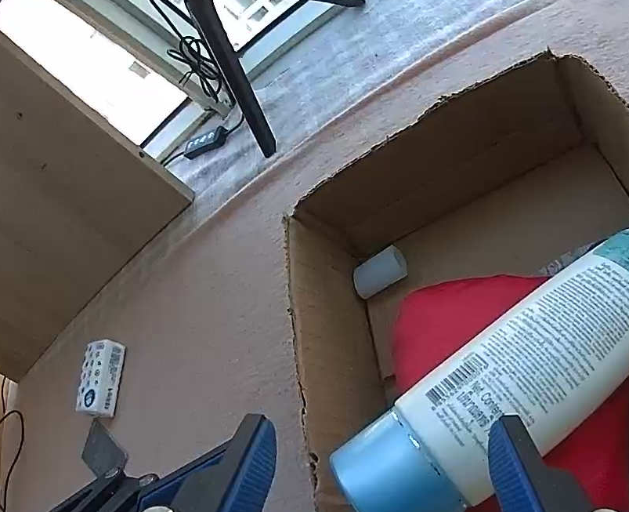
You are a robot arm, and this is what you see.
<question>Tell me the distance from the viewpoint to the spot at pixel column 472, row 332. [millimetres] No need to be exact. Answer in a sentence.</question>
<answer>The distance between the camera and the spot at pixel column 472, row 332 comes out to 175 millimetres.</answer>
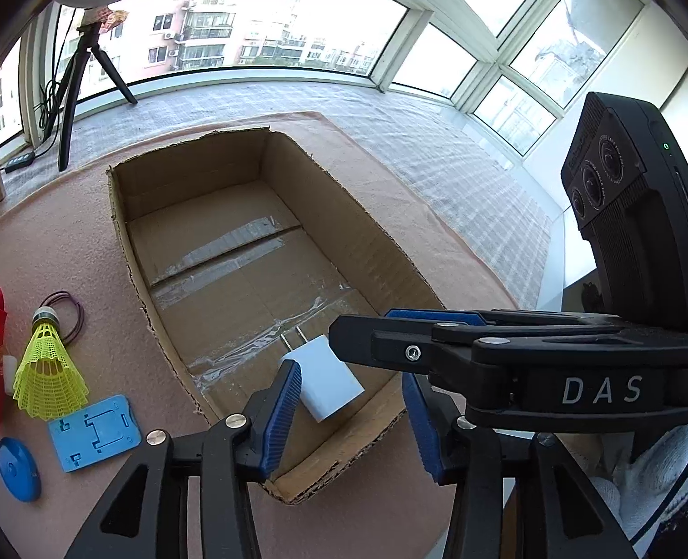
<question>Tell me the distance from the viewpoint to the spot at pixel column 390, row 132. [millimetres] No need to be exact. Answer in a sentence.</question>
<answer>The distance between the camera and the spot at pixel column 390, row 132 comes out to 563 millimetres.</answer>
